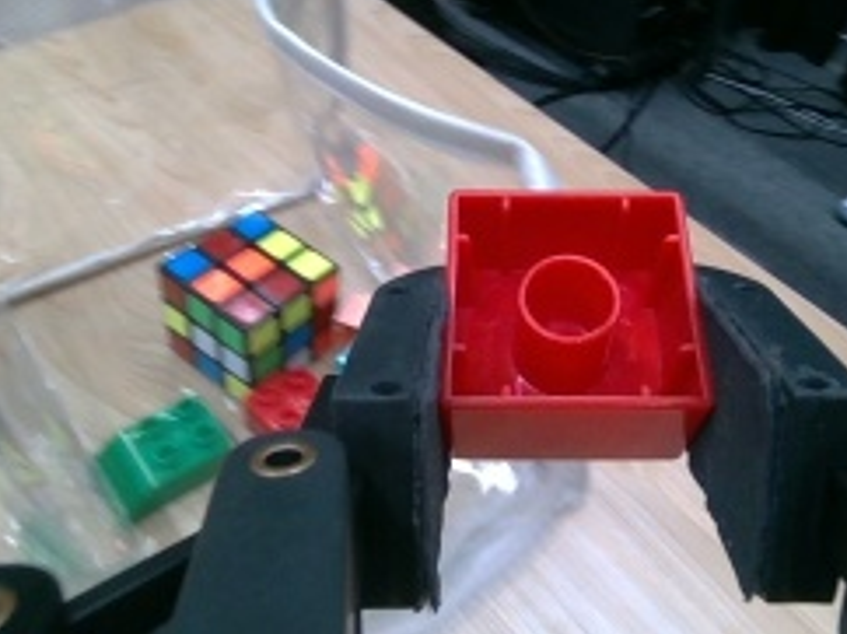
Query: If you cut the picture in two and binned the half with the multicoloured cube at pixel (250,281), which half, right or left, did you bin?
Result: left
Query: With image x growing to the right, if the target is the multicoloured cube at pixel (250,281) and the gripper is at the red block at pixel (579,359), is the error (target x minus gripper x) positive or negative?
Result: negative
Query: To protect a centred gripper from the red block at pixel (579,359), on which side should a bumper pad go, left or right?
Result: right
